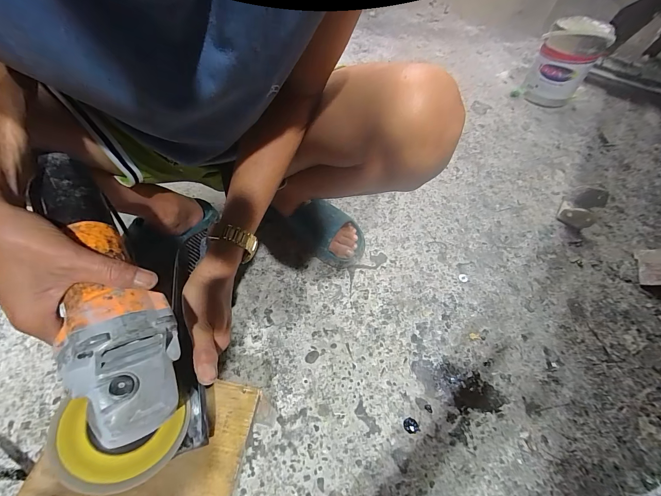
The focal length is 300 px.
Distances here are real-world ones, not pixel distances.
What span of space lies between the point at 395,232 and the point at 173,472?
57.1 centimetres

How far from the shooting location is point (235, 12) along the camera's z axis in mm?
196

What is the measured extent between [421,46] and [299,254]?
1275 millimetres

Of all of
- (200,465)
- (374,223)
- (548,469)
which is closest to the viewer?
(200,465)

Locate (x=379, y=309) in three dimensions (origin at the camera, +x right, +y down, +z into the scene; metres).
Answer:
(0.095, 0.117, 0.577)

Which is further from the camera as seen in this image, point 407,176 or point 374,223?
point 374,223

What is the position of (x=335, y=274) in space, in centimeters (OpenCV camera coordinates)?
(0.9, 5.3, 61.6)

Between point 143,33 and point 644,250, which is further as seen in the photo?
point 644,250

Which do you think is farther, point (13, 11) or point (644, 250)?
point (644, 250)

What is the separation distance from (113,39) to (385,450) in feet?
1.824

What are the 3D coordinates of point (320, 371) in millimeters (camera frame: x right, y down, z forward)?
(-17, 207, 504)

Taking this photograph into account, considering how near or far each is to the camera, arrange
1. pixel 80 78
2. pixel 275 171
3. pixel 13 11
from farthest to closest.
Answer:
pixel 275 171, pixel 80 78, pixel 13 11

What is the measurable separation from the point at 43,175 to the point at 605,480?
786 millimetres

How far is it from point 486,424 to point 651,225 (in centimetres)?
86.0

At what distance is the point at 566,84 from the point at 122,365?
1545mm

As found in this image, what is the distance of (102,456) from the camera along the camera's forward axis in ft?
0.736

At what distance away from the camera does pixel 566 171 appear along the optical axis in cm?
96.2

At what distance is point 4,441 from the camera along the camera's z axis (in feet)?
1.384

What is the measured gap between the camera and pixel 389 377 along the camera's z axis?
0.506 metres

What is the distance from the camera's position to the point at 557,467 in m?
0.443

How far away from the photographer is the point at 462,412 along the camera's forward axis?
0.478m

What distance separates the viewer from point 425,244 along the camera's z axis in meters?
0.680

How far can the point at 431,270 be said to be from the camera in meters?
0.641
